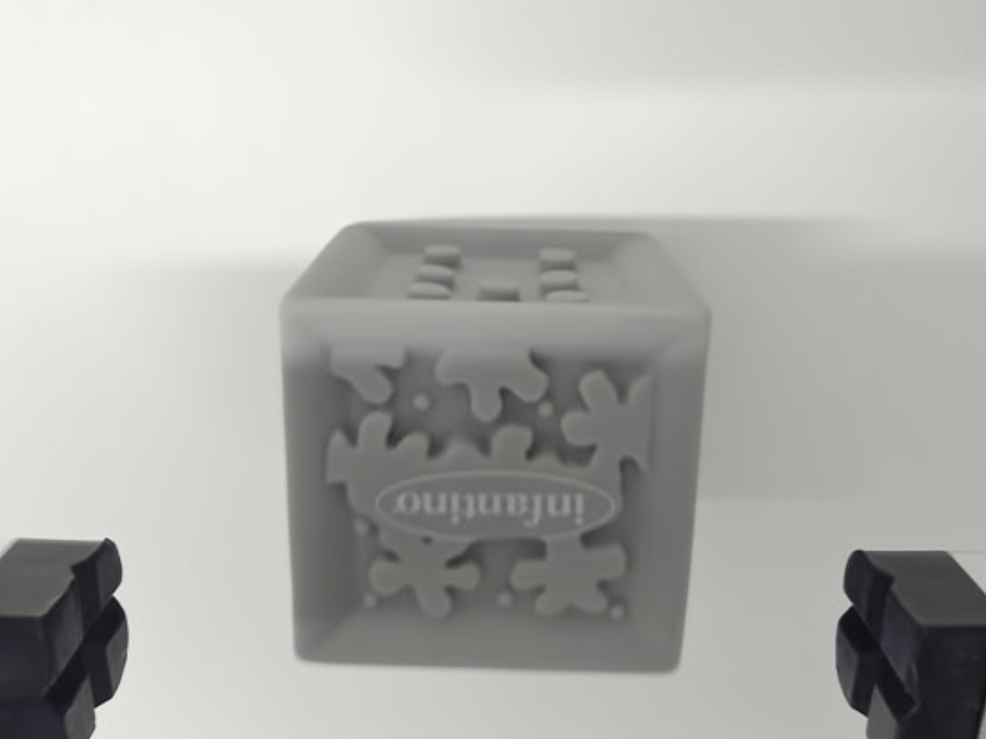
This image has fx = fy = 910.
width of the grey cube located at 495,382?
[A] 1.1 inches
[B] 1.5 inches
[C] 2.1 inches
[C]
